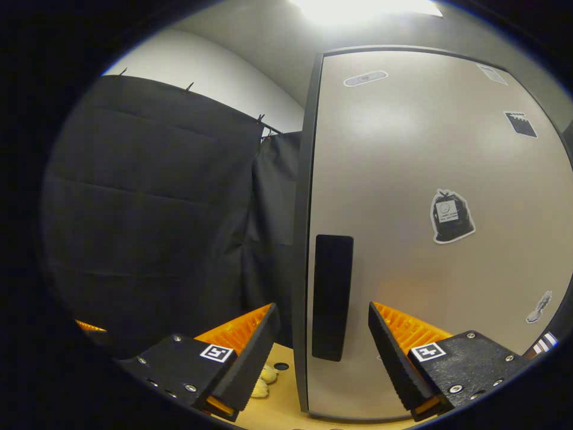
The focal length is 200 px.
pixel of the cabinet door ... (436, 239)
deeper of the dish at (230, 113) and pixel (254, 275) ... not in frame
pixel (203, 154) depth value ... 766 mm
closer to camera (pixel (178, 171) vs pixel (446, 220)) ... pixel (446, 220)
